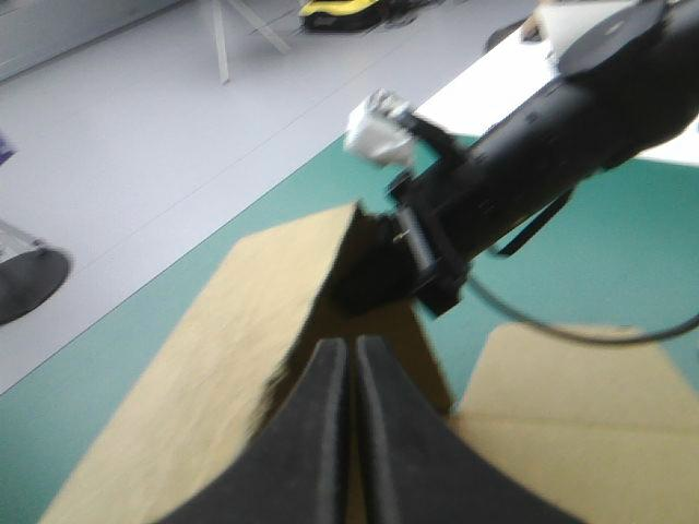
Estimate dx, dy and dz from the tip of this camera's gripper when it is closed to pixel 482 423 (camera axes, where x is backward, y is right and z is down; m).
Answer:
(-0.297, 0.103, 0.113)

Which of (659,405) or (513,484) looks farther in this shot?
(659,405)

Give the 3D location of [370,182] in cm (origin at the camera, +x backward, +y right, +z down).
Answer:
(-75.6, 3.5, -7.4)

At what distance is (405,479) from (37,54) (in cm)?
482.8

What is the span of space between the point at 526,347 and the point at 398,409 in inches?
16.24

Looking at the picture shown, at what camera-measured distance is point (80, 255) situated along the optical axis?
2184 millimetres

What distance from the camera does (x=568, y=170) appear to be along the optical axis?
0.941 ft

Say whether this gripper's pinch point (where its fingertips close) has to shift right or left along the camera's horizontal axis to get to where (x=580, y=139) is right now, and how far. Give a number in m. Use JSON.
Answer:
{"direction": "right", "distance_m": 0.120}

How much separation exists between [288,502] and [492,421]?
0.389 m

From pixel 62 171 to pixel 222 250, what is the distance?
256.3 cm

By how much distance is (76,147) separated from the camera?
3.077 m

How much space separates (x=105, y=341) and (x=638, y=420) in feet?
1.692

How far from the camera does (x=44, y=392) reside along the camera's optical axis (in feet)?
1.817

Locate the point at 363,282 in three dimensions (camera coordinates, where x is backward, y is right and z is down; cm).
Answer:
(-27.9, 0.9, 2.4)

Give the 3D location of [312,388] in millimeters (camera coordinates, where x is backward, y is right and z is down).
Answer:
(-93, -6, 26)

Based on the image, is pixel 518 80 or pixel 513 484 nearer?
pixel 513 484

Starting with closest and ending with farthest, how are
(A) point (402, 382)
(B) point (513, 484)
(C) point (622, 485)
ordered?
(B) point (513, 484)
(A) point (402, 382)
(C) point (622, 485)

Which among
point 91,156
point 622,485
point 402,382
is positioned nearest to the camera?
point 402,382

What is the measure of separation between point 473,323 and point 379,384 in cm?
43.1

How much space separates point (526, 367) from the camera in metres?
0.448

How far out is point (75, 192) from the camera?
8.611ft

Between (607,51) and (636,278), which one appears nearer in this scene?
(607,51)

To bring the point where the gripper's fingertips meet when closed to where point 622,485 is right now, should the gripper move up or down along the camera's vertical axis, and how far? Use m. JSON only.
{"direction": "down", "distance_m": 0.133}

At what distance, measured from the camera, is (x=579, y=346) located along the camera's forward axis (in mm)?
454

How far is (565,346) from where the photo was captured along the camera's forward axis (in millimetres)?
457

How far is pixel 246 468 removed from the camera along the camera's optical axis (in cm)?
7.2

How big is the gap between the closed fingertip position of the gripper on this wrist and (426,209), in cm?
18.1
